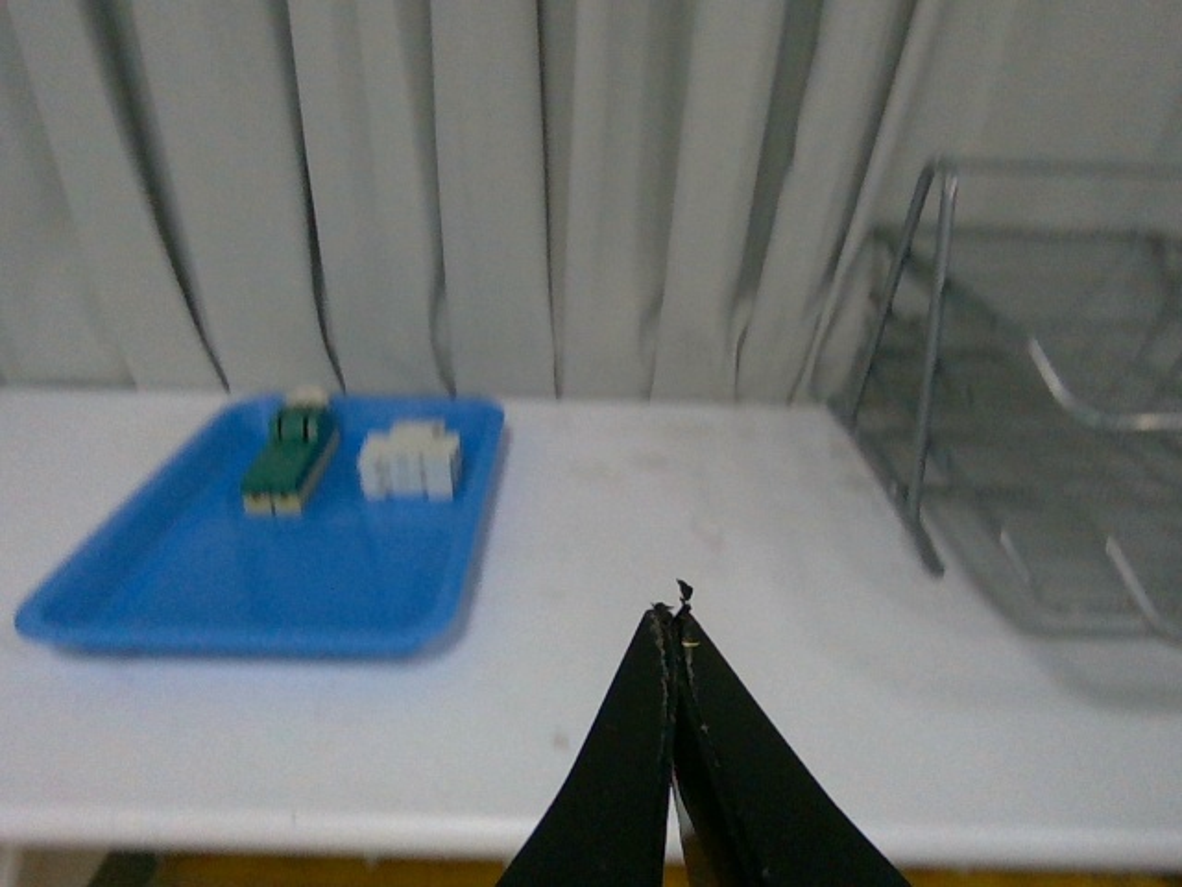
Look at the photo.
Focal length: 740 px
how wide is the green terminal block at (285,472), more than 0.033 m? Yep
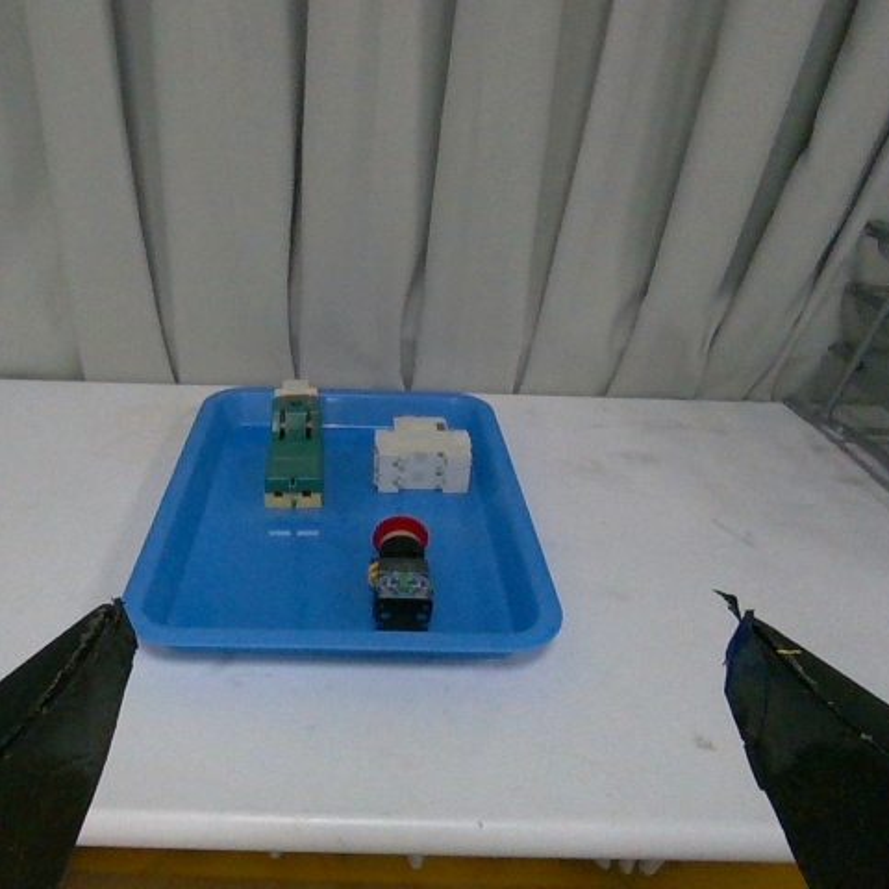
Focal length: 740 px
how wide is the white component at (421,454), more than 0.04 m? Yep
